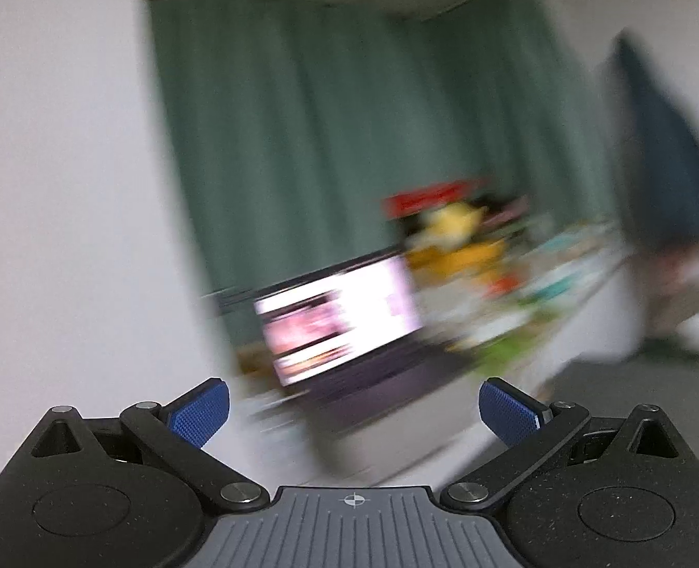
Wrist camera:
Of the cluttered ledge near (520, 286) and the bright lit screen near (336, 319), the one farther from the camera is the cluttered ledge.
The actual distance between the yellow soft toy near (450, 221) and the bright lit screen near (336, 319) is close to seventy-four centimetres.
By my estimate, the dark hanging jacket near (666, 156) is one hundred five centimetres from the camera.
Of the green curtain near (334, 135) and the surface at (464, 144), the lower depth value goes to the green curtain near (334, 135).
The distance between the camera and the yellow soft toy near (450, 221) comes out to one hundred twenty-eight centimetres.
